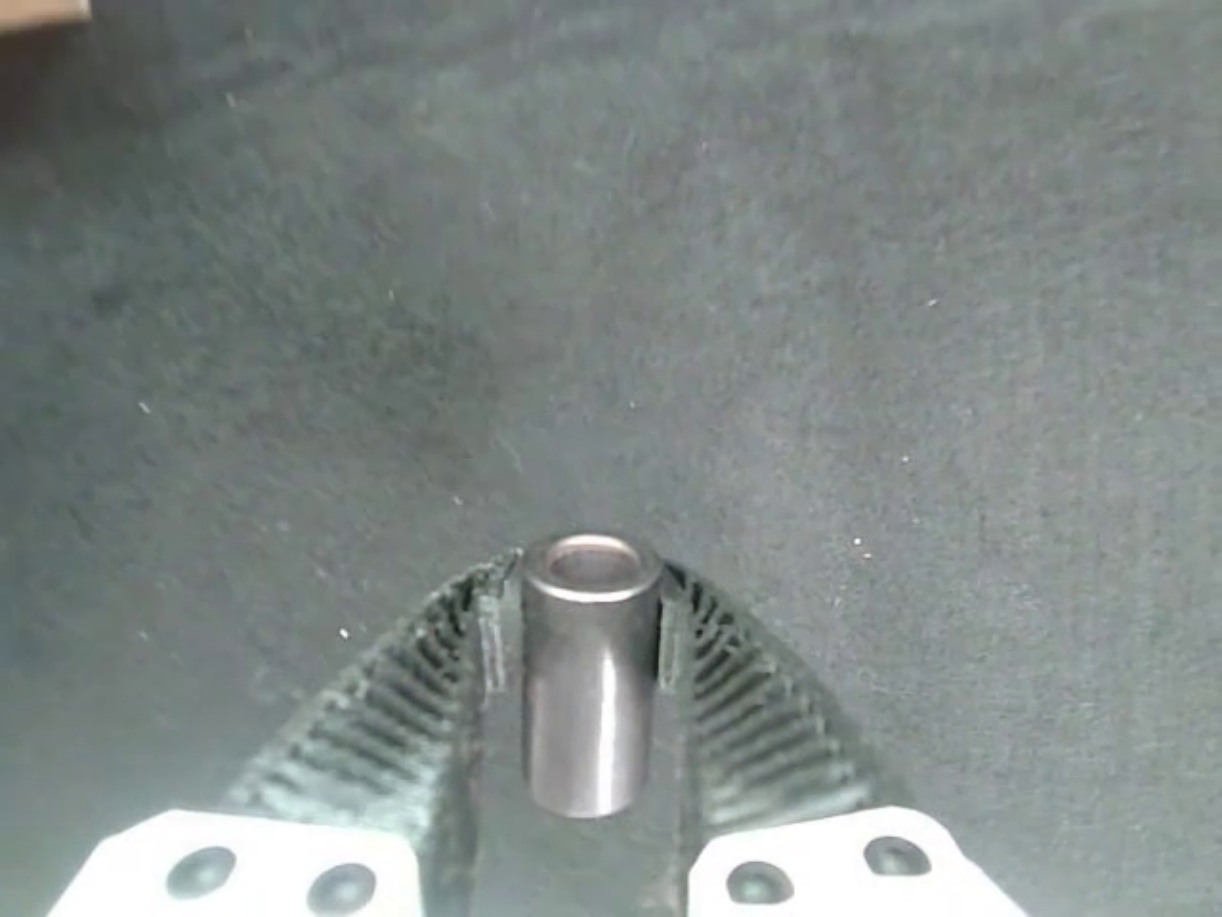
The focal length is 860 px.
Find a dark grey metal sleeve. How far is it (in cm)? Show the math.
Location: (589, 709)
Opposite edges: (580, 816), (595, 536)
Apparent size = √((595 − 580)² + (816 − 536)²) = 280 px
Actual size ≈ 4.1 cm
Depth = focal length × actual size ÷ apparent size = 860 × 4.1 ÷ 280 = 12.6 cm
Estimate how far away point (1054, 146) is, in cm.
16.0
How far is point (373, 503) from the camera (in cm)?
18.2
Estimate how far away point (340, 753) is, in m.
0.089
